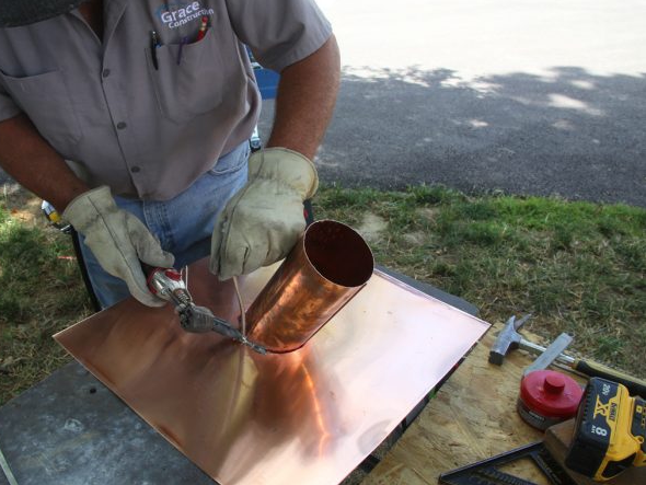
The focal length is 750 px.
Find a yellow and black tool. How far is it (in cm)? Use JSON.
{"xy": [608, 431], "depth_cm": 89.6}
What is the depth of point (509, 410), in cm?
106.7
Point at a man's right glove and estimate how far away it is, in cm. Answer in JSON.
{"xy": [117, 240], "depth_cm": 110.3}
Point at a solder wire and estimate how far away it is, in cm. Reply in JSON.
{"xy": [241, 305], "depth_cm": 102.6}
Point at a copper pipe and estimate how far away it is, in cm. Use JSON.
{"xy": [310, 286], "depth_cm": 92.9}
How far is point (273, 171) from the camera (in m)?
1.103
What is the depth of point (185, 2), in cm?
113.9
